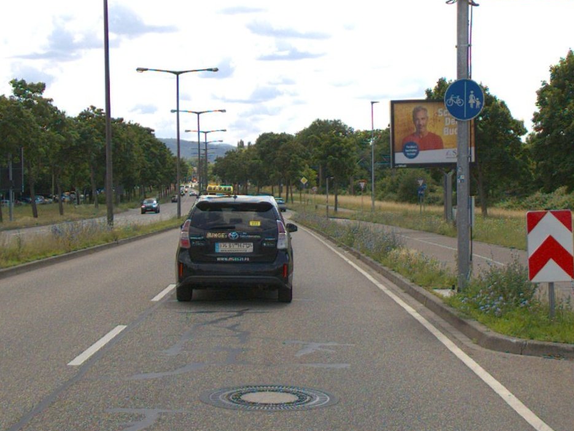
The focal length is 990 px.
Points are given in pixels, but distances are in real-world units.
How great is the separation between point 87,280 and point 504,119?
207ft

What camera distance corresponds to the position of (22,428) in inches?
262

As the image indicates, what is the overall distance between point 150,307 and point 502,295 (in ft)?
17.1

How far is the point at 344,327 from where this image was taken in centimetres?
1223

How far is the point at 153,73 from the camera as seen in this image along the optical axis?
68.6 m

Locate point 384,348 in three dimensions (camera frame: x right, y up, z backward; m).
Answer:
(1.04, -1.36, -10.57)

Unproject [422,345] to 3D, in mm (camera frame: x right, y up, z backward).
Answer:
(1471, -1347, -10784)

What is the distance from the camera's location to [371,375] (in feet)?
29.0

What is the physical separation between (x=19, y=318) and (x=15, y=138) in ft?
193

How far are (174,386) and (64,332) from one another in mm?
3706

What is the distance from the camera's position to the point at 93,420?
691 cm

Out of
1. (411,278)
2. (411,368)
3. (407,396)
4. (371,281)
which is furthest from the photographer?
(371,281)

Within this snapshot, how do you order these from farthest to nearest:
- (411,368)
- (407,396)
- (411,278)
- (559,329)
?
(411,278) → (559,329) → (411,368) → (407,396)

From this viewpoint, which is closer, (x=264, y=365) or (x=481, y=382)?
(x=481, y=382)

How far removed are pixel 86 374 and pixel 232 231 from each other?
4969 millimetres

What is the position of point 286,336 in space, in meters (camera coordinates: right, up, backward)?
(-0.01, -1.33, -11.46)

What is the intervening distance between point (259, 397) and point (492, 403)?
1.81m

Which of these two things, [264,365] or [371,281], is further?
[371,281]

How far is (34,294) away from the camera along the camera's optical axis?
1655 cm

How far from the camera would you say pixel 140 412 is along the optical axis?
288 inches

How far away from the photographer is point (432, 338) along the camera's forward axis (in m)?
11.3

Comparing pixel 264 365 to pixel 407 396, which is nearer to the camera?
pixel 407 396

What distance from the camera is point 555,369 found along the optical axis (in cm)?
923
